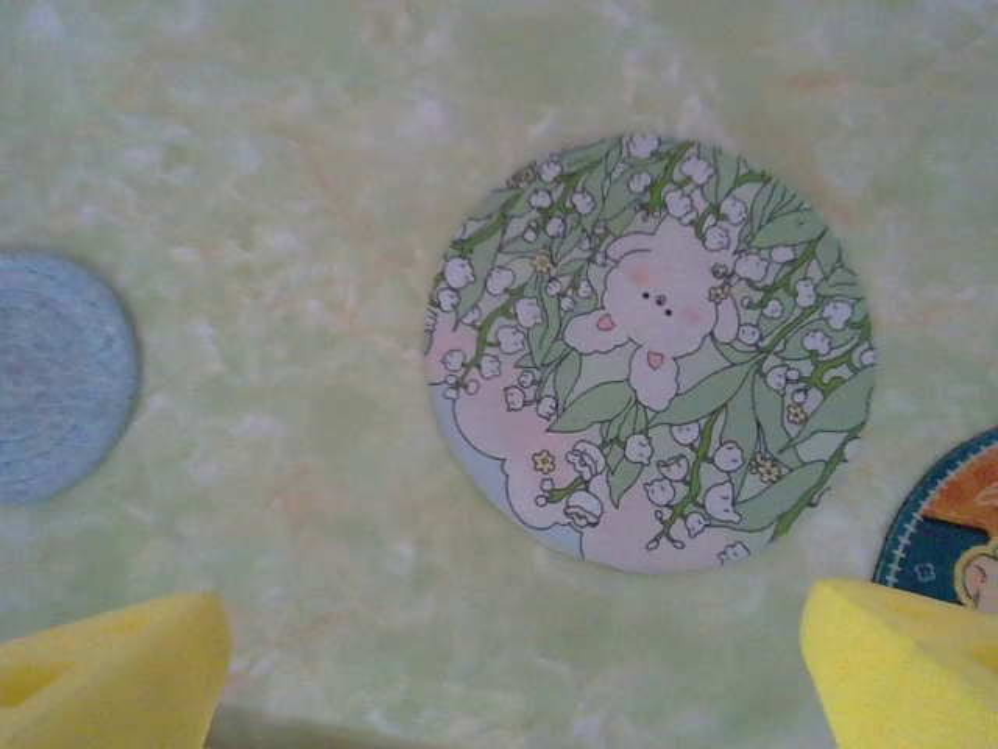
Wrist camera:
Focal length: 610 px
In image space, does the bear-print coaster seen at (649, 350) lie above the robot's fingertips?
yes
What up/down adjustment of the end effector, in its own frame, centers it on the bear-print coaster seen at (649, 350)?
down: 2.2 cm
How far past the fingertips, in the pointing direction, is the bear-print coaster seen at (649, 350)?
15.9 cm
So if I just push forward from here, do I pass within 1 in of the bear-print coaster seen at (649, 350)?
no
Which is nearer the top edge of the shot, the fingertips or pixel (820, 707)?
the fingertips
